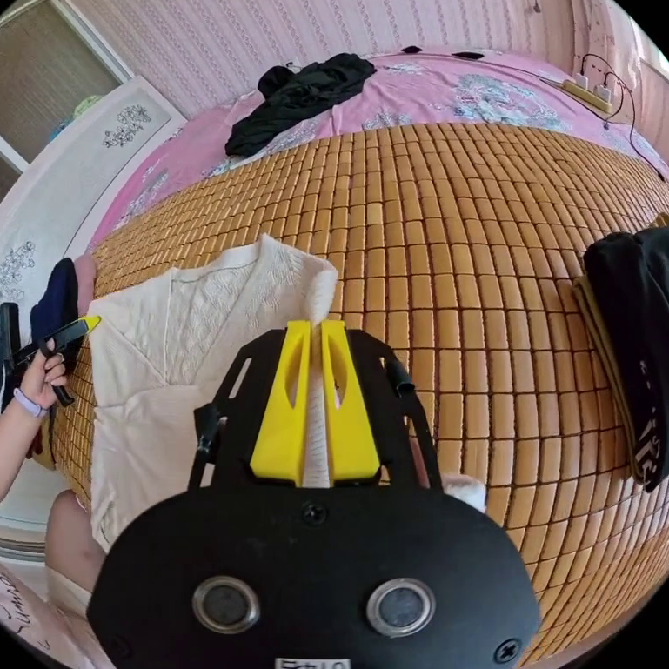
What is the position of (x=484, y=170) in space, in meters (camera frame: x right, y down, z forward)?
(0.217, -0.227, 0.265)

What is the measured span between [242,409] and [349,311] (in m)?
0.187

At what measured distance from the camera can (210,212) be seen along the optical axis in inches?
16.18

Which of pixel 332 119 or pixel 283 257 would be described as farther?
pixel 332 119

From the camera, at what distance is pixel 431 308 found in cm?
22.6

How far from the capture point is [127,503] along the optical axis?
0.225 metres

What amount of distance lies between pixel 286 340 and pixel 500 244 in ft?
0.847

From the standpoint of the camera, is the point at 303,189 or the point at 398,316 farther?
the point at 303,189

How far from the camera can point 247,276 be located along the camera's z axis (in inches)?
12.10

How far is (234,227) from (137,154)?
49.56 inches

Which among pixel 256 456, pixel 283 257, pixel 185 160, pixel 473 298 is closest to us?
pixel 256 456

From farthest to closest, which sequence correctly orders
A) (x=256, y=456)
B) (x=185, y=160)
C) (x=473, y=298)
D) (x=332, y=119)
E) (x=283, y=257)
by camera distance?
(x=185, y=160), (x=332, y=119), (x=283, y=257), (x=473, y=298), (x=256, y=456)

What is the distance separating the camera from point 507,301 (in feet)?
0.674

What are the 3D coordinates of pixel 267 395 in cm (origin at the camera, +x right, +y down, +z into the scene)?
(-2.2, 2.0, 7.8)

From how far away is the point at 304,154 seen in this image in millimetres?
389

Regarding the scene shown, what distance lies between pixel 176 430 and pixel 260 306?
18.5 centimetres

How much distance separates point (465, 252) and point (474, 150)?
216 millimetres

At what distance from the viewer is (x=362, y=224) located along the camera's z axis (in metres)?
0.285

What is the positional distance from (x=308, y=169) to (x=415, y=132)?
0.673 feet

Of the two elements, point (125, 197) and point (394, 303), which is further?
point (125, 197)

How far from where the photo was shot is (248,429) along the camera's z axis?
0.068 meters

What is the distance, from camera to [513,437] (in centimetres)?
16.5

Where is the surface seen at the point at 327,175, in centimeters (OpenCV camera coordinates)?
(-0.8, -25.0, 33.9)
